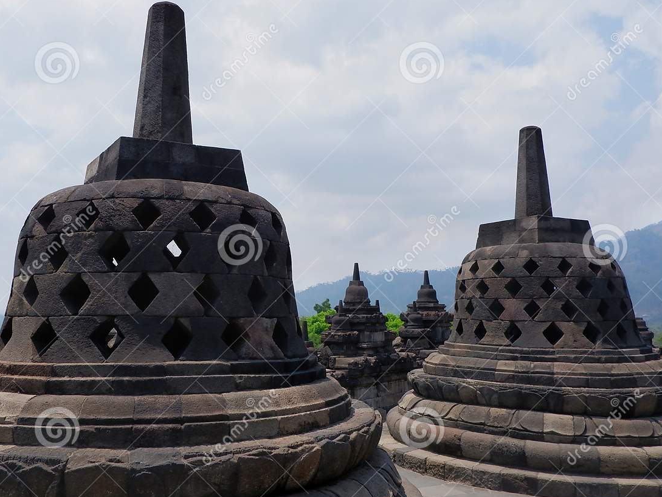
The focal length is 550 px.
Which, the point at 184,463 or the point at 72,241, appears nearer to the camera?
the point at 184,463

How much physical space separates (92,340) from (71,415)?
566mm

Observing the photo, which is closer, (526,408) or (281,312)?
(281,312)

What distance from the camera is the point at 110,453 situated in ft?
10.2

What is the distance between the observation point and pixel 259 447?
3375 mm

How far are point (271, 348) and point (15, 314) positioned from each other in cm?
198

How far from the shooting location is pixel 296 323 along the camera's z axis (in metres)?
4.76

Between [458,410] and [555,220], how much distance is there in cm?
334

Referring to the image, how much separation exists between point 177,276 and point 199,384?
2.55 feet

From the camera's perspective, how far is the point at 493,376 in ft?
26.8

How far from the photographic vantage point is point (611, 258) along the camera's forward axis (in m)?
9.01

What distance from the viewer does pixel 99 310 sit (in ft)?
12.0

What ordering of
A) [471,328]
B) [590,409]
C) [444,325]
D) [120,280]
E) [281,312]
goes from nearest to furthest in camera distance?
[120,280], [281,312], [590,409], [471,328], [444,325]

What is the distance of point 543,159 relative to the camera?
9.64 meters

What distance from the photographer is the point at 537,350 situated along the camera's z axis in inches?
324

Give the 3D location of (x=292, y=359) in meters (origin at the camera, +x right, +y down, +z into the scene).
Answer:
(-0.30, 0.86, 4.21)

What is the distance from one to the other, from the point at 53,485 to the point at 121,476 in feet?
1.28

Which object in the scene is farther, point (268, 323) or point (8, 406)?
point (268, 323)

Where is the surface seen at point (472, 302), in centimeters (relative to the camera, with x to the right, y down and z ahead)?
(225, 88, 915)

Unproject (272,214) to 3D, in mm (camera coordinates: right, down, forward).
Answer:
(-503, -286, 4624)

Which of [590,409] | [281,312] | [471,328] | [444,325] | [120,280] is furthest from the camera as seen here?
[444,325]

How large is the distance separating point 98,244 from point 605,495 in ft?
21.4

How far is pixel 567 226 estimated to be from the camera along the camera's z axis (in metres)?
9.07
